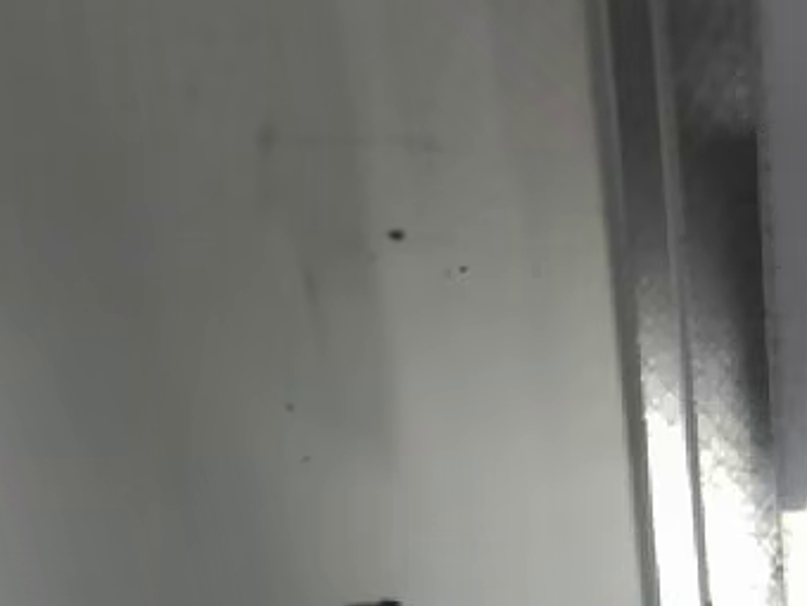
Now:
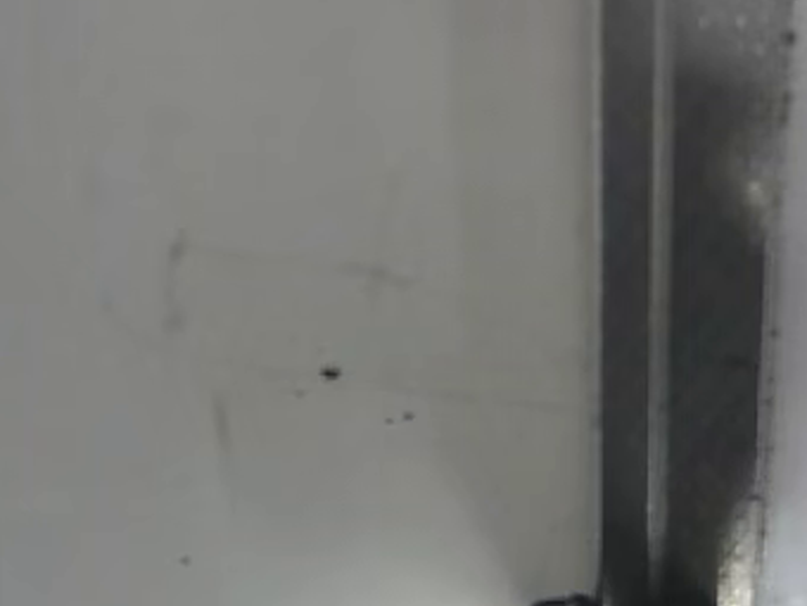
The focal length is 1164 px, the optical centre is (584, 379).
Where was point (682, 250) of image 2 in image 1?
[687, 125]
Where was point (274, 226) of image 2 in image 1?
[354, 128]
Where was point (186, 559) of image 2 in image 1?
[298, 413]
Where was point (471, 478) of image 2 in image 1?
[525, 332]
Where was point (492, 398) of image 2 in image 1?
[539, 262]
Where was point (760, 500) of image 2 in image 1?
[767, 337]
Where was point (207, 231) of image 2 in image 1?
[302, 135]
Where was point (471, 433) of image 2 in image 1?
[523, 293]
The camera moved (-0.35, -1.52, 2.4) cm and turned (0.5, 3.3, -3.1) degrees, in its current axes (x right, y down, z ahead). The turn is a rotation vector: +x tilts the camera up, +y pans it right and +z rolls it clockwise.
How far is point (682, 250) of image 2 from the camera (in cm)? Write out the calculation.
In image 1: (687, 125)
Lens distortion: small
Corrected for the turn = (687, 125) rotated by (-0.5, -3.3, 3.1) degrees = (633, 141)
Parallax in y = 141 − 250 = -109 px
Pixels from centre = 141 − 379 = -238 px
Depth = (focal length × move down − pixels from centre × move ahead) ÷ parallax = (1164 × (-1.52) − (-238) × 2.4) ÷ (-109) = (-1769.28 − (-571.2)) ÷ (-109) = -1198.08 ÷ (-109) = 11.0 cm
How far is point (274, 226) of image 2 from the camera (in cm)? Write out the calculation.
In image 1: (354, 128)
Lens distortion: small
Corrected for the turn = (354, 128) rotated by (-0.5, -3.3, 3.1) degrees = (298, 121)
Parallax in y = 121 − 226 = -105 px
Pixels from centre = 121 − 379 = -258 px
Depth = (focal length × move down − pixels from centre × move ahead) ÷ parallax = (1164 × (-1.52) − (-258) × 2.4) ÷ (-105) = (-1769.28 − (-619.2)) ÷ (-105) = -1150.08 ÷ (-105) = 11.0 cm
